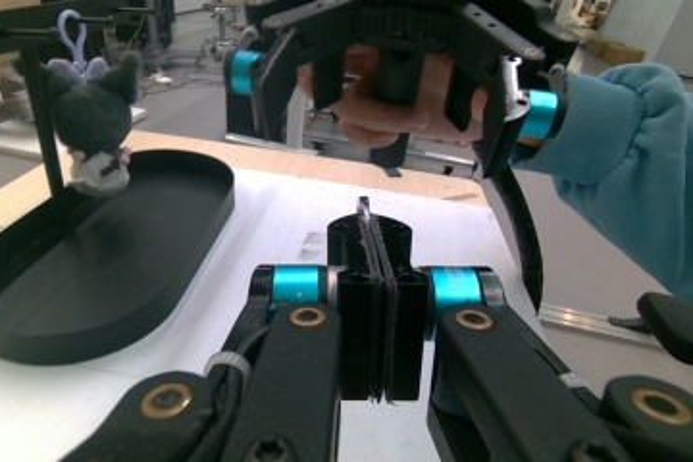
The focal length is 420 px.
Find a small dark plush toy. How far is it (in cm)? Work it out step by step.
Pixel: (91, 97)
Edge pixels: (90, 60), (104, 194)
Apparent size = sqrt((104 - 90)^2 + (194 - 60)^2) = 135 px
Actual size ≈ 11.6 cm
Distance = focal length * actual size / apparent size = 420 * 11.6 / 135 = 36.1 cm
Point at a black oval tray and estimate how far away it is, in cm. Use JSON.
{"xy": [74, 283], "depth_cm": 34.3}
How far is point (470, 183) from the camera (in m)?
0.63
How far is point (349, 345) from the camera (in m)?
0.08
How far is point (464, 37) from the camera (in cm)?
17.3
